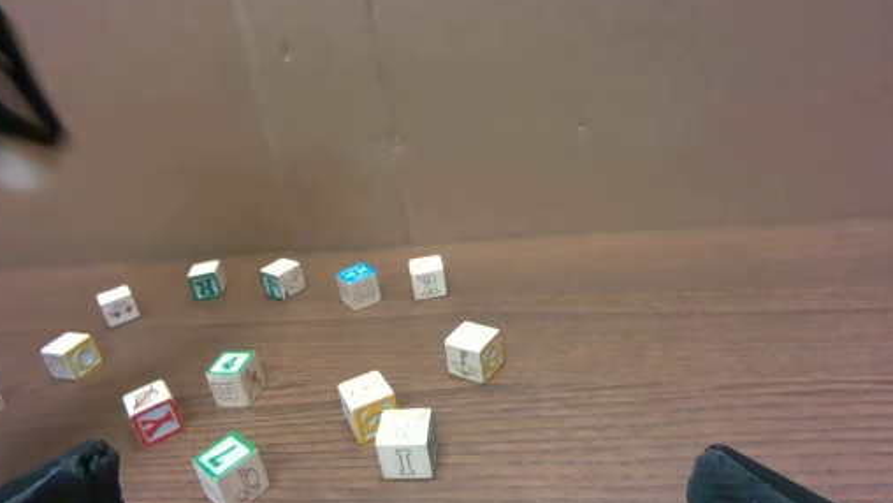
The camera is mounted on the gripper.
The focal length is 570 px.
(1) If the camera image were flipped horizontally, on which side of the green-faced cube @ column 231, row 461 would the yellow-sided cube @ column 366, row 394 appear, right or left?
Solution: Left.
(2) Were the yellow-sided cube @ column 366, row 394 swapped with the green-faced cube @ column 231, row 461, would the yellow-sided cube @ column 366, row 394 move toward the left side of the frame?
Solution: Yes.
